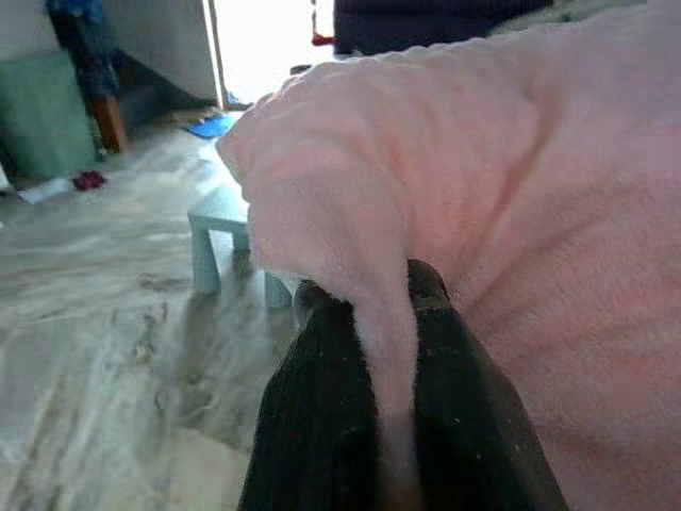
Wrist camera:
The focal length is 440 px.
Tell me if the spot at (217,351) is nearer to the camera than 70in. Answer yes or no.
yes
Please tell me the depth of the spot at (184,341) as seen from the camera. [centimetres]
Looks like 123.2cm.
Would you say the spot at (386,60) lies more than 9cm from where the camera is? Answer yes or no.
yes
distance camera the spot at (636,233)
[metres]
0.089m.
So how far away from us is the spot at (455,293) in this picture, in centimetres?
10.2cm from the camera.
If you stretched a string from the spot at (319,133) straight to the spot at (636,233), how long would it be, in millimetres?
Roughly 72mm.
